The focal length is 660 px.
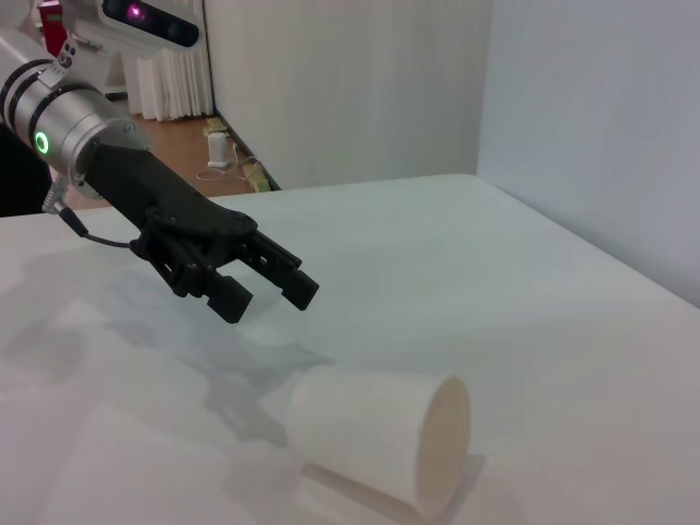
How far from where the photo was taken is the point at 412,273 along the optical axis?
561mm

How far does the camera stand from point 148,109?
3491 mm

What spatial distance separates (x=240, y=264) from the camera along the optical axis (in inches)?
22.13

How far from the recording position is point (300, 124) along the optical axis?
6.070 ft

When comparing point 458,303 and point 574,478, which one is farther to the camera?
point 458,303

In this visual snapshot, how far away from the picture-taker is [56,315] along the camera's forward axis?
1.577 ft

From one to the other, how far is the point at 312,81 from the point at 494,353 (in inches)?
53.30

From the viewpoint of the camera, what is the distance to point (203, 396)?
40.3 cm

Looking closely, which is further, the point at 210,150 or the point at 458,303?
the point at 210,150

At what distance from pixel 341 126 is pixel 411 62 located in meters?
0.405

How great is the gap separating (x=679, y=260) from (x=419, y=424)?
0.348 m

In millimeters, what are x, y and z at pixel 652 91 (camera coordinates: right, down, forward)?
(241, -141, 546)

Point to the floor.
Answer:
(191, 150)

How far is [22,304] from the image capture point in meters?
0.494

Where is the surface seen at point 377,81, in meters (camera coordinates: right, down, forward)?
(0.040, -0.358, 1.300)

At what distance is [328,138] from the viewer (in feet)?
5.358

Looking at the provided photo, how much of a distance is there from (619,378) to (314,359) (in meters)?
0.200

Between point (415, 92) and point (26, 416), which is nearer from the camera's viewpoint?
point (26, 416)
